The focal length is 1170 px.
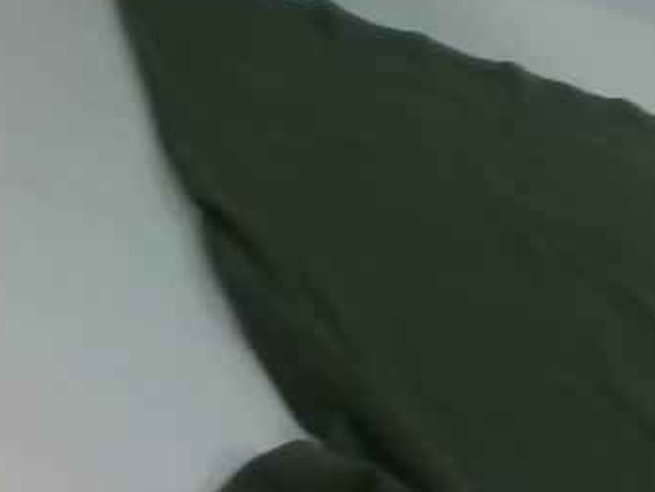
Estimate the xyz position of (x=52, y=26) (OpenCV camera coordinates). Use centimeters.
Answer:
(-11.8, -9.5, 49.7)

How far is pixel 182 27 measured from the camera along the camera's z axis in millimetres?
562

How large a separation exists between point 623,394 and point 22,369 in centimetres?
22.1

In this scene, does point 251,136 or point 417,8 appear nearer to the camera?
point 251,136

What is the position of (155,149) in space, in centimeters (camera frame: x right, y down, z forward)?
(-6.5, -3.6, 43.5)

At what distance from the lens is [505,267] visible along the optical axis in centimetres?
47.8

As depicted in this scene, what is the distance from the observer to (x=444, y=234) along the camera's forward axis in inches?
18.94

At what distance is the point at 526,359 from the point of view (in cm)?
41.2

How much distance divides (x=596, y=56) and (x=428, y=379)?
572 millimetres

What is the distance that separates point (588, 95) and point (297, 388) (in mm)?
490

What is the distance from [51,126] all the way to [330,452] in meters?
0.172

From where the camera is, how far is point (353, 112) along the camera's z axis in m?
0.560

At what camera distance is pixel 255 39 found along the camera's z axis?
0.592 metres

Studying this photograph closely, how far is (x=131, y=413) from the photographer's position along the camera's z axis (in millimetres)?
296

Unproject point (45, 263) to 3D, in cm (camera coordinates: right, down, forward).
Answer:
(-8.2, 0.5, 33.7)

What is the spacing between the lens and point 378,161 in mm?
521

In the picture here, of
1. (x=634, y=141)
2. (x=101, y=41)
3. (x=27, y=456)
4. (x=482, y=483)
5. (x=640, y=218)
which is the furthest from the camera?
(x=634, y=141)

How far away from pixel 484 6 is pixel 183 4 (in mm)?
350

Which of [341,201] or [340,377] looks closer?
[340,377]

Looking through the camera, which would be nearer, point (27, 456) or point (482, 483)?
point (27, 456)

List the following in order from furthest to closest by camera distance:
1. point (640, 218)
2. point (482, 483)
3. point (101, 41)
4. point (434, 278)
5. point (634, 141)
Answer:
1. point (634, 141)
2. point (640, 218)
3. point (101, 41)
4. point (434, 278)
5. point (482, 483)

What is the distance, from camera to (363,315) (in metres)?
0.390

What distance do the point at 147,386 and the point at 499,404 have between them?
0.397 ft
